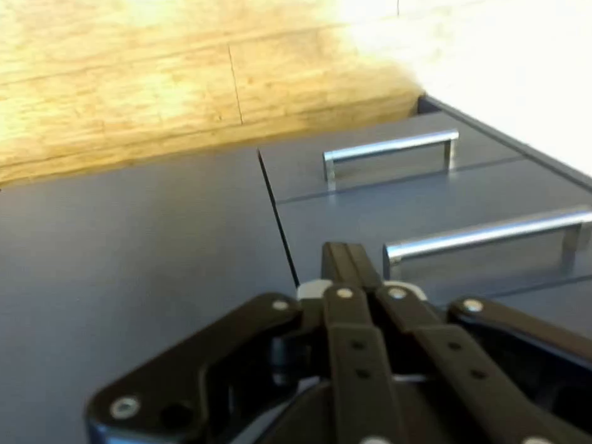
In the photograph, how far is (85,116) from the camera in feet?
2.57

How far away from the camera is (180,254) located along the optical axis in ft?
1.53

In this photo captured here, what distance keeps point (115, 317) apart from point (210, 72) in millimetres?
527

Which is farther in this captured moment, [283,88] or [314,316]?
[283,88]

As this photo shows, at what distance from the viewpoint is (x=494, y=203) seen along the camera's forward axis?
49.2cm

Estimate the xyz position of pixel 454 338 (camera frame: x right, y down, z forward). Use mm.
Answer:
(34, 25, 103)

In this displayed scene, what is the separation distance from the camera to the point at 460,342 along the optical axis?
101 mm

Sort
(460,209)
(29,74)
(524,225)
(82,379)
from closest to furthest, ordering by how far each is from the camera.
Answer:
(82,379)
(524,225)
(460,209)
(29,74)

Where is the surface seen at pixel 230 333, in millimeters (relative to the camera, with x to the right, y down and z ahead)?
(-15, 26, 107)

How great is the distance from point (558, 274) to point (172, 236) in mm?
367

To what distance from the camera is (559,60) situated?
887 mm

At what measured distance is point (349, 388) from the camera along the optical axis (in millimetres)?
84

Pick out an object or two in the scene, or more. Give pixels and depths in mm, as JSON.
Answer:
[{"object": "floor", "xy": [118, 90], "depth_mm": 774}]

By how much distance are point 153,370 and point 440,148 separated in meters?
0.61

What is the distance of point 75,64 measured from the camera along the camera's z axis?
74.2 cm

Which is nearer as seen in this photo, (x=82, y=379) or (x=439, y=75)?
(x=82, y=379)

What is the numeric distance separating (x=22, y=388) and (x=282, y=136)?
635 mm

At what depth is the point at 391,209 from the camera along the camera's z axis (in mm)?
507
